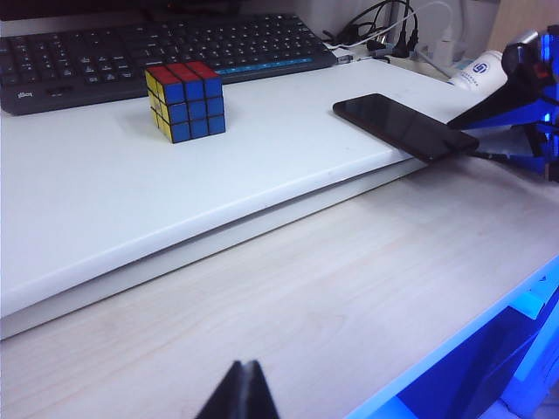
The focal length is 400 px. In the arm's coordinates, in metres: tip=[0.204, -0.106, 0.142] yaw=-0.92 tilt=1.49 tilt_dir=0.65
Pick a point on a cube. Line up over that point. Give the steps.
Cube: pixel (185, 92)
Where the gripper would land: below the picture
Gap right in the picture ≈ -0.083 m
Gap up in the picture ≈ 0.288 m
Picture right, in the arm's axes = (cos(yaw), sin(yaw)) = (cos(-0.92), sin(-0.92)) = (0.606, -0.796)
Picture up, in the arm's axes = (-sin(yaw), cos(yaw)) = (0.796, 0.606)
Move = gap right · picture right + gap up · picture up = -0.083 · (0.606, -0.796) + 0.288 · (0.796, 0.606) = (0.179, 0.241) m
Target = tip + move = (0.204, -0.106) + (0.179, 0.241) = (0.383, 0.135) m
Distance to move = √(0.179² + 0.241²) = 0.300 m
Lined up before moving (within 0.02 m)? 0.300 ≥ 0.02, so no
